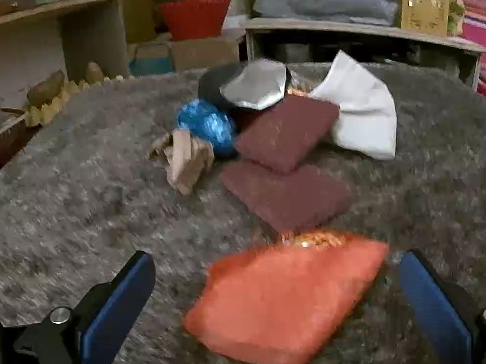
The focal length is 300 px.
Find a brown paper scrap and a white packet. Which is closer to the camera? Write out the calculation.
Brown paper scrap: at (183, 157), depth ≈ 20.5 cm
White packet: at (366, 113), depth ≈ 25.8 cm
Compare the depths: 20.5 < 25.8
Closer to the camera: brown paper scrap
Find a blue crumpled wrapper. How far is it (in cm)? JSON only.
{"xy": [208, 125], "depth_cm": 25.0}
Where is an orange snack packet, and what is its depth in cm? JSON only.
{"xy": [286, 305], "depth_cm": 12.5}
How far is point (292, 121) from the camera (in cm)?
24.2
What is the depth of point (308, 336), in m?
0.11
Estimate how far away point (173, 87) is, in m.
0.42
